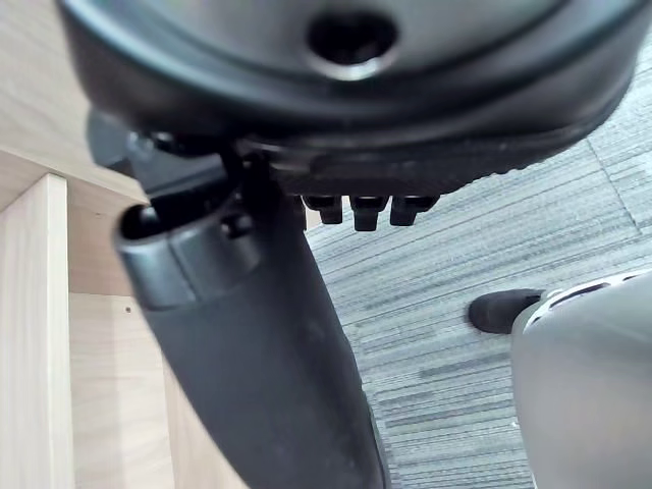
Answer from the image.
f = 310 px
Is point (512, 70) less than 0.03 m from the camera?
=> no
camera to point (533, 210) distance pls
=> 0.54 m
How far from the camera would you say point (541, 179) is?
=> 0.54 m
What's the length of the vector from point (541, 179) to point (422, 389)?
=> 0.43 m
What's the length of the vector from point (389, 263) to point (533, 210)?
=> 0.27 m
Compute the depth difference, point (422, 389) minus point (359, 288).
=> -0.08 m
